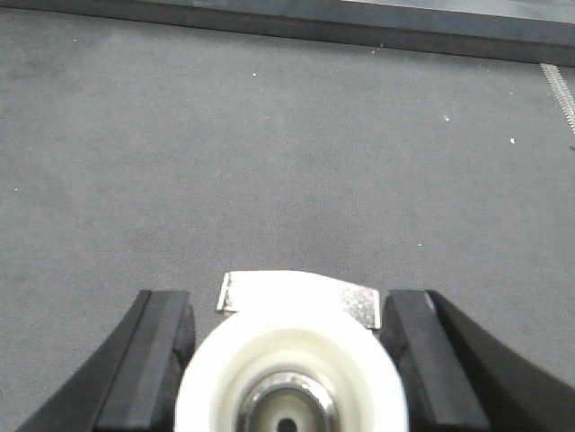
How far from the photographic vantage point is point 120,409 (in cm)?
7.3

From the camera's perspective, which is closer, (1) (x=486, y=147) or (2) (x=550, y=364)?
(2) (x=550, y=364)

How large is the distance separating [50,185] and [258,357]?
0.555 m

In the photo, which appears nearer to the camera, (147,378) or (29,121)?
(147,378)

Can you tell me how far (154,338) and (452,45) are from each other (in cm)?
86.0

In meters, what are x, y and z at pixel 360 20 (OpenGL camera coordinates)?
(0.132, 0.326, -0.804)

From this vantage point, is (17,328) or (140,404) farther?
(17,328)

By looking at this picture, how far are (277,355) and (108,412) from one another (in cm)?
3.6

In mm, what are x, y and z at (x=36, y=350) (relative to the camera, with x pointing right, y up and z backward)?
(-239, -142, -427)

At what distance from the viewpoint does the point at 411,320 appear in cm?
9.6

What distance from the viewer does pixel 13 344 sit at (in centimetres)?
43.0

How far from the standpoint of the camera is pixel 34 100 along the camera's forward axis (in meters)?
0.672

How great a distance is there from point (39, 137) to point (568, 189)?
2.395ft

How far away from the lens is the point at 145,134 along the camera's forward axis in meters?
0.638

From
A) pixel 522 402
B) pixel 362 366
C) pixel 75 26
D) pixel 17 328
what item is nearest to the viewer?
pixel 522 402

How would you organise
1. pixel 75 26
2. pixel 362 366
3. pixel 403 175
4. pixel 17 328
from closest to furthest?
1. pixel 362 366
2. pixel 17 328
3. pixel 403 175
4. pixel 75 26

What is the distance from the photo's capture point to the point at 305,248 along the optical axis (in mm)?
523

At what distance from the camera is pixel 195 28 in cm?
82.9

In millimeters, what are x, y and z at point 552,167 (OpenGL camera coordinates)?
(378, 48, -638)

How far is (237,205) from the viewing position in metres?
0.560

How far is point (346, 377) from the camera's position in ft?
0.303

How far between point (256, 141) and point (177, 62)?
0.769 feet

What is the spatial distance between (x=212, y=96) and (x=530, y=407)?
0.685 meters
